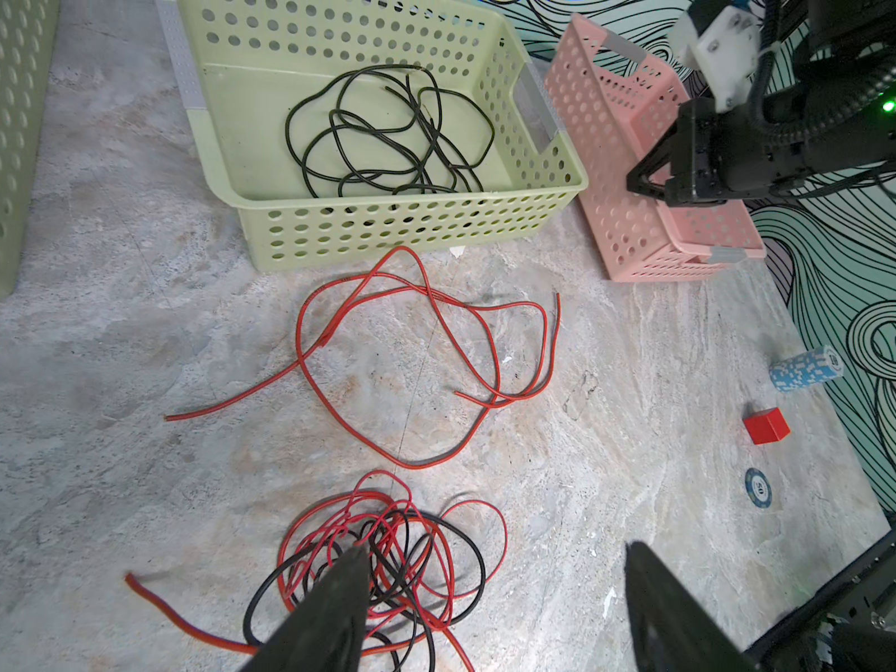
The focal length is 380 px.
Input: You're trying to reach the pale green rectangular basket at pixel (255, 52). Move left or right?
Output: left
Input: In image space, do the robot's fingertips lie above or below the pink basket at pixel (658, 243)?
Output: below
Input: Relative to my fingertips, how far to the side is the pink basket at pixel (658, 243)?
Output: 16.1cm right
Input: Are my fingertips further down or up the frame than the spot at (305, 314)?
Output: down
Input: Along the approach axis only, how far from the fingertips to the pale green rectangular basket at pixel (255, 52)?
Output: ~33.4cm
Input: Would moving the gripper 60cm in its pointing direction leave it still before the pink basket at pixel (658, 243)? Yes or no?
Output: no
